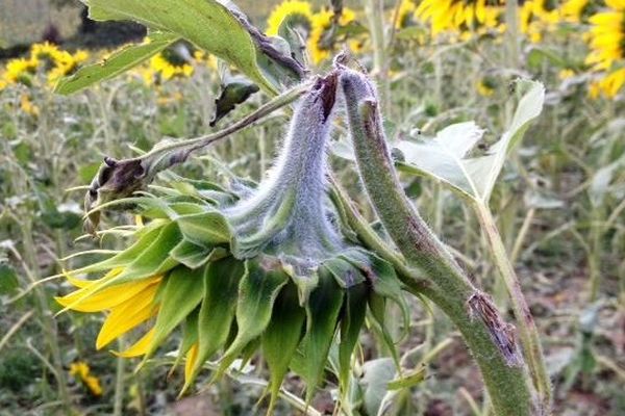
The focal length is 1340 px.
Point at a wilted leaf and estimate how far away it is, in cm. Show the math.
Location: (463, 140)
Edges: (408, 172), (544, 100)
Apparent size = √((544 − 408)² + (172 − 100)²) = 154 px
Real size ≈ 8.5 cm
Distance from the camera = focal length × real size ÷ apparent size = 1340 × 8.5 ÷ 154 = 74.0 cm
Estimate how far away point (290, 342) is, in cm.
57.6
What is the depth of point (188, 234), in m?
0.577
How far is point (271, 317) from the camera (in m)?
0.575
